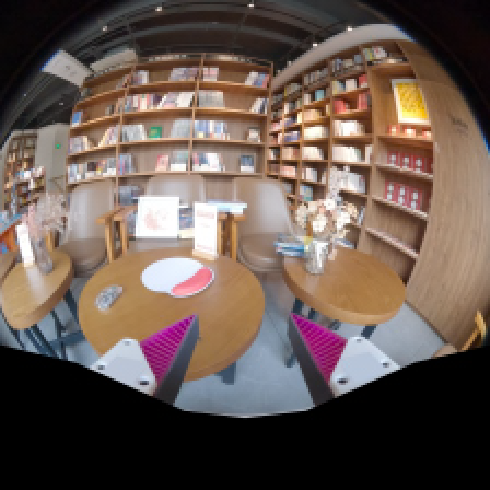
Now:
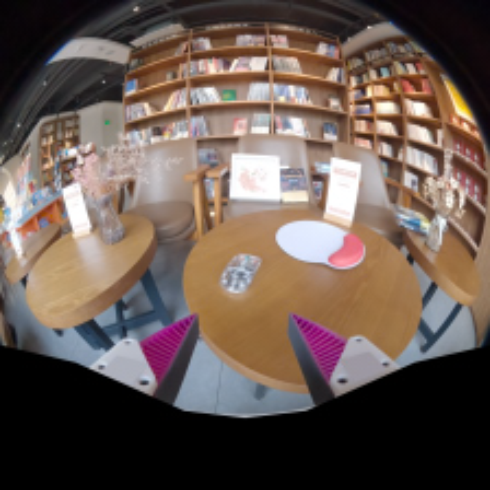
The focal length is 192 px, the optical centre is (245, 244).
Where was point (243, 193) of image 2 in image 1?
[147, 232]
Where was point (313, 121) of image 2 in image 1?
[232, 154]
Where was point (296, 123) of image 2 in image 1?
[212, 158]
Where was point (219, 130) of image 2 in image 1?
[144, 166]
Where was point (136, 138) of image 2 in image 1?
[74, 172]
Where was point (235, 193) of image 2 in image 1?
[140, 232]
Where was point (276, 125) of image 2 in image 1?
[193, 162]
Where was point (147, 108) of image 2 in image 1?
[86, 142]
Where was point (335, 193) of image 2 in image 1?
[199, 232]
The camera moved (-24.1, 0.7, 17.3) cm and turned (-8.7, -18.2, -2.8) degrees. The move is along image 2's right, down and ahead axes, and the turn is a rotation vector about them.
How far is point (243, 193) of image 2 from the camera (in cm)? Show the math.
Same point in image 1: (147, 232)
Lens distortion: too large to triangulate
Depth by eye ≈ 107.8 cm
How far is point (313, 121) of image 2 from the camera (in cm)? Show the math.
Same point in image 1: (232, 154)
Lens distortion: too large to triangulate
Depth by eye ≈ 186.3 cm
